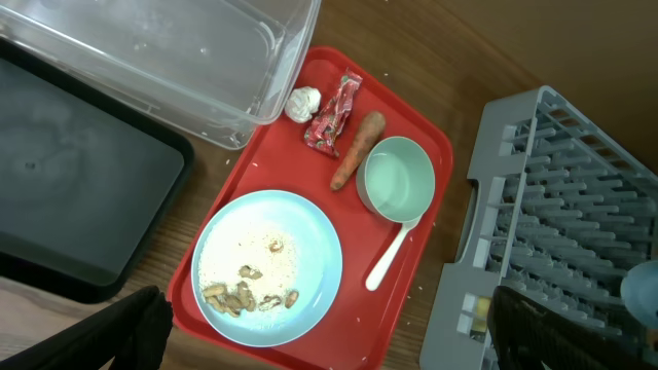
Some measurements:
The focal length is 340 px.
The surface at (121, 167) and the surface at (314, 317) are 28 centimetres apart.
How much farther the surface at (607, 110) is than the surface at (121, 167) from the camera: 36 centimetres.
The surface at (125, 68) sits 29 centimetres from the camera.
The distance separating the surface at (125, 68) and the surface at (607, 110) is roughly 90 centimetres.
The straight-line distance between the surface at (588, 44) and the surface at (29, 263) is 86 centimetres.
Looking through the camera, the surface at (314, 317) is about 42 centimetres away.
The depth of the surface at (29, 263) is 32 centimetres.
